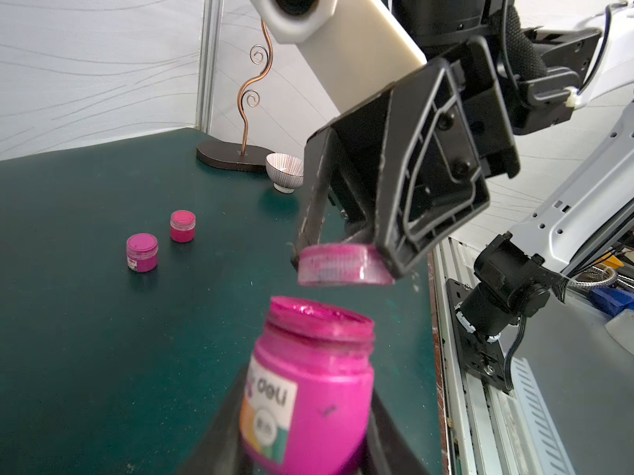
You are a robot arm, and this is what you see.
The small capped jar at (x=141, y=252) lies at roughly 30.8 cm from the camera.
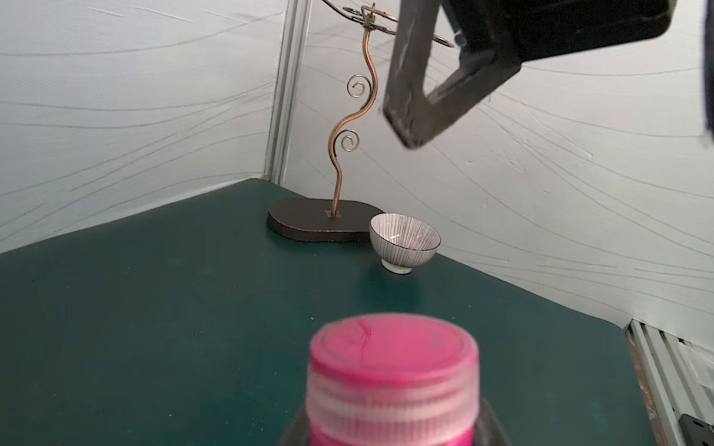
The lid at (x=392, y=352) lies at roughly 7.8 cm from the camera.
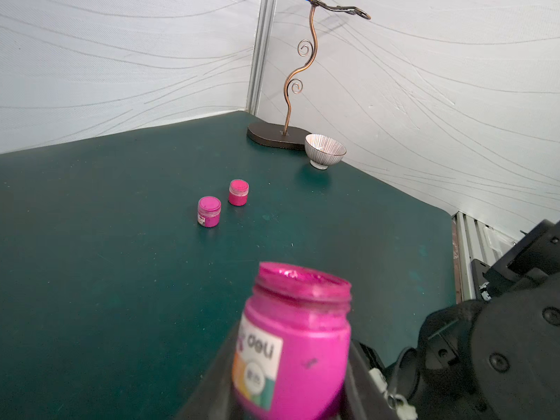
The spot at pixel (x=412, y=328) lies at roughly 32.2 cm from the camera.
